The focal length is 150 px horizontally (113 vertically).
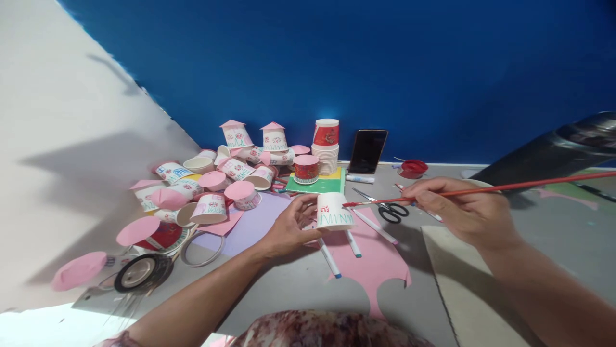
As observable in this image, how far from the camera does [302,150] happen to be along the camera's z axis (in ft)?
1.412

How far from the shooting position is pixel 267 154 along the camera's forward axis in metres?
0.394

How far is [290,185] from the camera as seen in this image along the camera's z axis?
1.418ft

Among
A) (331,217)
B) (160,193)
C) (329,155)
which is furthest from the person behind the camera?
(329,155)

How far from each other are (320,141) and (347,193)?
19.5 cm

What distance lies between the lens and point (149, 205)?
1.098 ft

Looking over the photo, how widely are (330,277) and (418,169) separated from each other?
1.347ft

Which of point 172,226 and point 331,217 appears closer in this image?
point 331,217

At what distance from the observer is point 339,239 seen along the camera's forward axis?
318mm

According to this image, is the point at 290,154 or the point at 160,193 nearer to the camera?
the point at 160,193

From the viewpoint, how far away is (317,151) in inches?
16.02

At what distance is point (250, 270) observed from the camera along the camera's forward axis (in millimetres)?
240

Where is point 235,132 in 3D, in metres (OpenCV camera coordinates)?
(-0.162, -0.137, 0.373)

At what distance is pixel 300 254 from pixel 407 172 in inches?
15.29

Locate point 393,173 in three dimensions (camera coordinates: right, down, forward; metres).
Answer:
(0.271, -0.006, 0.459)

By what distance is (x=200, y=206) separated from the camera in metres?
0.329

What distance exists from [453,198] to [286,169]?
0.386 metres

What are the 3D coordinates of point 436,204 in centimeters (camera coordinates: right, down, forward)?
(14.6, 4.3, 16.8)

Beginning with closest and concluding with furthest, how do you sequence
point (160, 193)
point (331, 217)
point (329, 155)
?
point (331, 217)
point (160, 193)
point (329, 155)

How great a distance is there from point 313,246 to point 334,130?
33.5 cm

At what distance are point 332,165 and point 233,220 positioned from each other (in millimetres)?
314

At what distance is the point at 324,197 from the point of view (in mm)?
280
